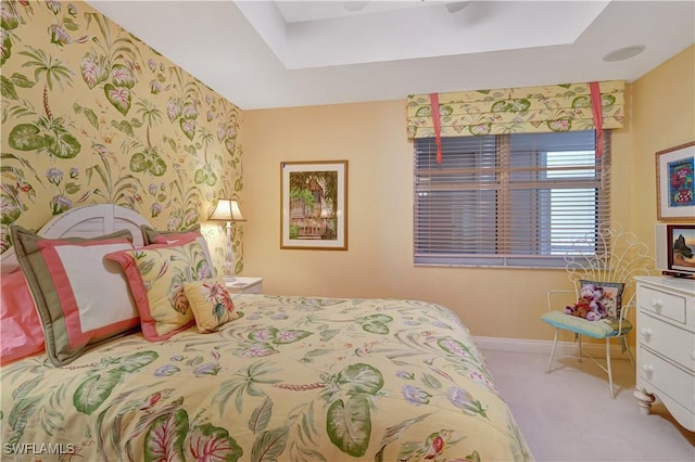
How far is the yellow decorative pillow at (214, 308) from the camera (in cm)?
162.0
